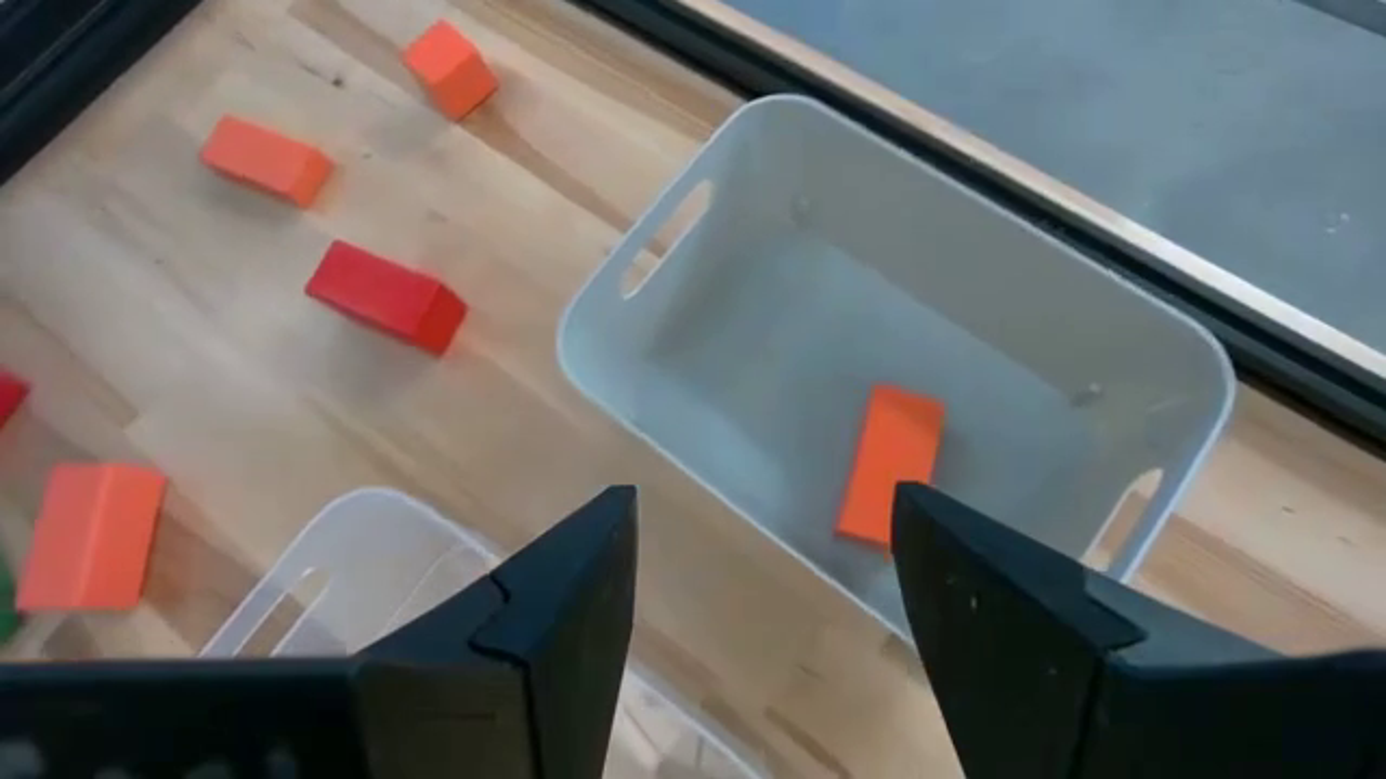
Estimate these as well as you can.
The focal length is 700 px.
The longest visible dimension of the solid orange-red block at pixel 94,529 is 0.060 meters.
